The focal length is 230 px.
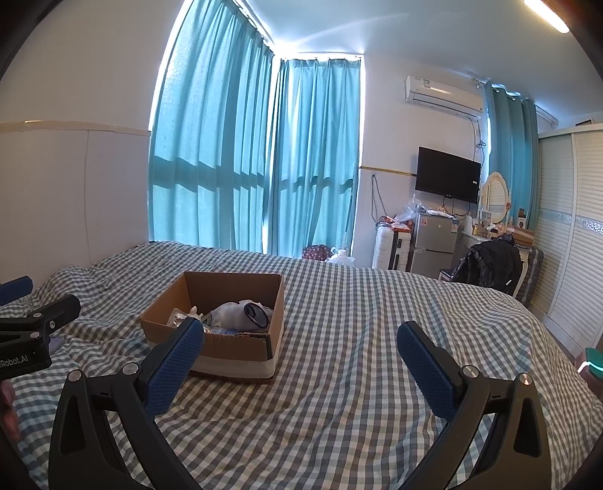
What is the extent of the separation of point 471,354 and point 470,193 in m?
2.197

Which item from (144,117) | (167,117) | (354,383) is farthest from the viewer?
(167,117)

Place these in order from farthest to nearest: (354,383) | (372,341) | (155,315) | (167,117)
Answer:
(167,117) → (372,341) → (155,315) → (354,383)

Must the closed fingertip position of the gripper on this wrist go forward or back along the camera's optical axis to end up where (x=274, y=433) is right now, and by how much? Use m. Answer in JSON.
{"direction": "forward", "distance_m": 0.110}

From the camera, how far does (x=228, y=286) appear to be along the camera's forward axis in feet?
1.534

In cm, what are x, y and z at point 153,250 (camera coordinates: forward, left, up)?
(76.7, 56.9, 1.1)

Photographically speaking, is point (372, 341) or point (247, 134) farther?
point (247, 134)

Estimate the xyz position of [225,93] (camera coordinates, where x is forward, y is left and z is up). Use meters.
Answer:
(1.284, 0.534, 1.120)

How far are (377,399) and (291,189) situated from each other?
231.7cm

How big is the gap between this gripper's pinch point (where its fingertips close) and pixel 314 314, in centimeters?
39.6

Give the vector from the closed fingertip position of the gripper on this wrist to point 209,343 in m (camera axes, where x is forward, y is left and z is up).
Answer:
(0.163, 0.130, -0.090)

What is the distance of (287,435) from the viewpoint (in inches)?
9.26

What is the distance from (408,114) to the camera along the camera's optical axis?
1.853m

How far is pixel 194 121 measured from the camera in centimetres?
109.4

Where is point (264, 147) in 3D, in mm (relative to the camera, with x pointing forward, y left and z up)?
(2146, 367, 1059)

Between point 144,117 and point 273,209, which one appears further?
point 273,209

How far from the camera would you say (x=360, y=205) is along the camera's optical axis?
223.3cm

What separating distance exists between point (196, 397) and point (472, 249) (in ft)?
4.897

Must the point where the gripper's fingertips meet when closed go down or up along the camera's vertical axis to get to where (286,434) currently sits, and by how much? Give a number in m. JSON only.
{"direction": "down", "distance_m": 0.201}

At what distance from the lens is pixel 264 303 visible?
0.477 meters

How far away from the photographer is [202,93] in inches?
42.45

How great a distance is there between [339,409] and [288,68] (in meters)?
2.893

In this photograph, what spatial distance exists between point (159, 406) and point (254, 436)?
9.82 inches

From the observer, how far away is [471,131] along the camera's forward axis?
1.700 metres

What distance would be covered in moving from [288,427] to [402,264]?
182.4 centimetres

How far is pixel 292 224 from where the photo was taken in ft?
8.238

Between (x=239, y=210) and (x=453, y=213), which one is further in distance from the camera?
(x=453, y=213)
